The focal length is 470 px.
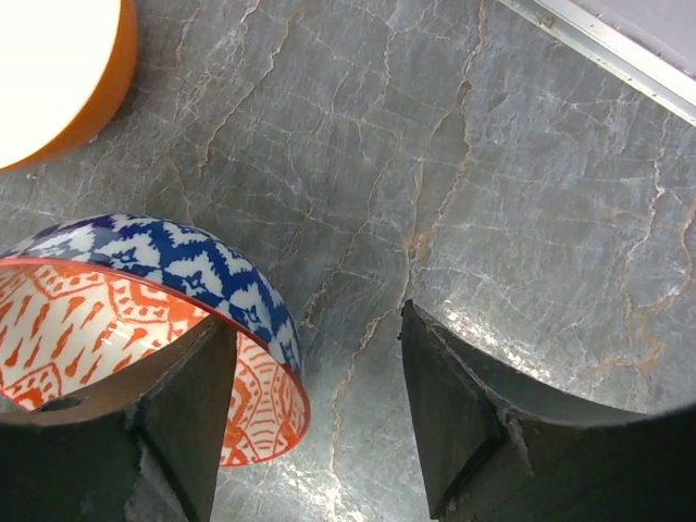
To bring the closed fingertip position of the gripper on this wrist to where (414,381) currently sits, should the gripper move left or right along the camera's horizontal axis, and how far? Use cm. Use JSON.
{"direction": "right", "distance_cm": 2.7}

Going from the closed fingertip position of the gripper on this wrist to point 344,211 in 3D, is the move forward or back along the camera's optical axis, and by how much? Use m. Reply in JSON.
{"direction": "forward", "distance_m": 0.052}

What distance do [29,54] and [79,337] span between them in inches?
4.36

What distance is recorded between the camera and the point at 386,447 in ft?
0.653

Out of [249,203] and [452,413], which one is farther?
[249,203]

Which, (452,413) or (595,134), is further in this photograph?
(595,134)

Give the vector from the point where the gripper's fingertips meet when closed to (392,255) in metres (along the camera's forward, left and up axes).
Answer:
(0.051, -0.028, 0.020)

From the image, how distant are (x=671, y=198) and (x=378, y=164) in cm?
11.6

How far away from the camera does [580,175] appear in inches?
7.65

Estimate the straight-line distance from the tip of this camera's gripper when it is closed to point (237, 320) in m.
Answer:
0.033

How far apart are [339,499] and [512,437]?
0.160 meters

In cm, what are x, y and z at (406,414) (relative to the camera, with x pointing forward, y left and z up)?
(19.8, -2.4, -6.5)

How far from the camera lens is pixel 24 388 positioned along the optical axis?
0.530 ft

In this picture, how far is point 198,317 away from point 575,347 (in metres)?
0.155

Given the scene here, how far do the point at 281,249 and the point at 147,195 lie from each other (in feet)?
0.219

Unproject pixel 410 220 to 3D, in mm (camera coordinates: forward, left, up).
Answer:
(199, -26, 17)

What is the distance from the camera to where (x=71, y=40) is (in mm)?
171

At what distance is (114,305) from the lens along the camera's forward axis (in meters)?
0.180

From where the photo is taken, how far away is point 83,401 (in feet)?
0.237

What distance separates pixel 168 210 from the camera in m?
0.207

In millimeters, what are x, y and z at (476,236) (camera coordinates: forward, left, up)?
(197, -53, 10)

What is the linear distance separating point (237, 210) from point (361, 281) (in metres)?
0.062

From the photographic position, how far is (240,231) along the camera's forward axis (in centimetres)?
20.4

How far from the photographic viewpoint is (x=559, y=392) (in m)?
0.084
